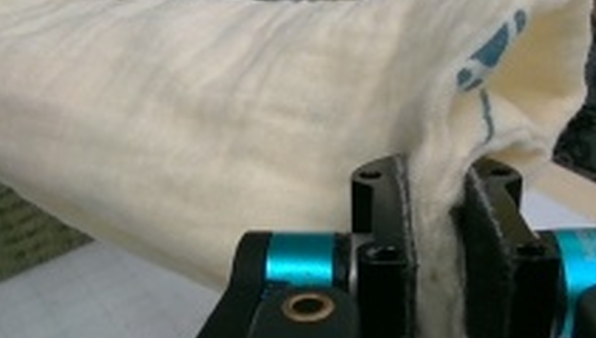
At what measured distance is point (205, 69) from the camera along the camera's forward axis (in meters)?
0.149

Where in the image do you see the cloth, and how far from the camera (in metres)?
(120, 103), 0.160 metres

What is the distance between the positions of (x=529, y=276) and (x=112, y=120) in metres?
0.117

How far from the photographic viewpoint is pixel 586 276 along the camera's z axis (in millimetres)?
72

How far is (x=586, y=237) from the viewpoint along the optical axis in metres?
0.077

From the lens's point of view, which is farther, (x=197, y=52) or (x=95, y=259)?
(x=95, y=259)

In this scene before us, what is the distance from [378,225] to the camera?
8.2cm

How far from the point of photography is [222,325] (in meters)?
0.073

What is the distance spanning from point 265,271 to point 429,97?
0.042m

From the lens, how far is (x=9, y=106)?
0.607ft

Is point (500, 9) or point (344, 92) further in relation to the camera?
point (344, 92)

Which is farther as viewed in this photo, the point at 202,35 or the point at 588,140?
the point at 588,140

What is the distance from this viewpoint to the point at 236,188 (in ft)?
0.431

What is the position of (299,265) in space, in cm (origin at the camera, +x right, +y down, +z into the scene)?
(0.0, 1.2, 8.0)

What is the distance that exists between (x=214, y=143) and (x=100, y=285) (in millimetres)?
263

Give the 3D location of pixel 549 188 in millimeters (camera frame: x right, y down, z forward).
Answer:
(188, 15, 443)

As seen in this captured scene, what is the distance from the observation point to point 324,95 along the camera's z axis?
0.128m
